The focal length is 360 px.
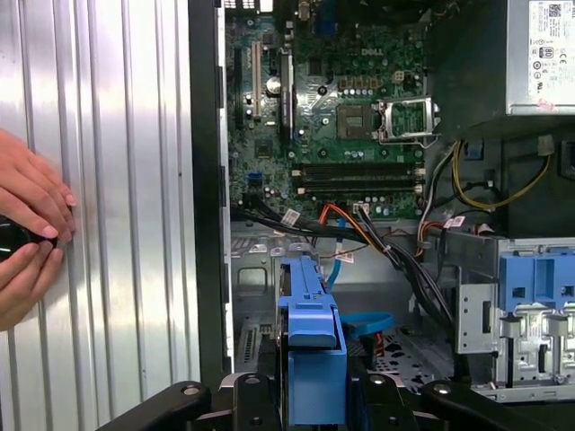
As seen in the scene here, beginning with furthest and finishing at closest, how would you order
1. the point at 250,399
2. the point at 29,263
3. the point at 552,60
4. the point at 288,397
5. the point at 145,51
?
the point at 145,51 → the point at 29,263 → the point at 552,60 → the point at 288,397 → the point at 250,399

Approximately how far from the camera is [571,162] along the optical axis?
13.57 inches

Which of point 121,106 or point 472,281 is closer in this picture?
point 472,281

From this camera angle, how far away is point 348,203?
423 millimetres

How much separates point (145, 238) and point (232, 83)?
0.217 m

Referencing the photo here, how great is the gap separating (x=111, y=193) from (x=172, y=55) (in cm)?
18.6

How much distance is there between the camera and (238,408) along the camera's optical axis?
0.096m

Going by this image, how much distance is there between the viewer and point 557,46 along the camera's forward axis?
29.6 centimetres

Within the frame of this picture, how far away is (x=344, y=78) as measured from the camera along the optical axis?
0.426 m

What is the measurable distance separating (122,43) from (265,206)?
27.5 centimetres

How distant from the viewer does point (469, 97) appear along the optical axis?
35.0 cm

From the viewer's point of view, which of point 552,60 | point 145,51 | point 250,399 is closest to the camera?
point 250,399

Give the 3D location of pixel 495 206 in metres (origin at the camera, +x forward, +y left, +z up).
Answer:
(0.396, -0.236, 0.014)

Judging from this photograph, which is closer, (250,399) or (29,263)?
(250,399)

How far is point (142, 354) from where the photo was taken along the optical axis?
0.456 m

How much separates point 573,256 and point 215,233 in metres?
0.295

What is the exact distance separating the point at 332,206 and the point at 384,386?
0.300 metres

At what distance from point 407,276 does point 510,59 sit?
21.7cm

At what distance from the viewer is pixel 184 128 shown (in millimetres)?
442

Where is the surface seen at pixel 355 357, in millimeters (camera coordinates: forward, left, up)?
(133, -26, -52)

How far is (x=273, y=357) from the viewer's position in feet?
0.457

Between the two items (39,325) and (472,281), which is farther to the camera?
(39,325)

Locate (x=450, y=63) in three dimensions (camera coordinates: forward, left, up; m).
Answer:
(0.383, -0.179, 0.170)
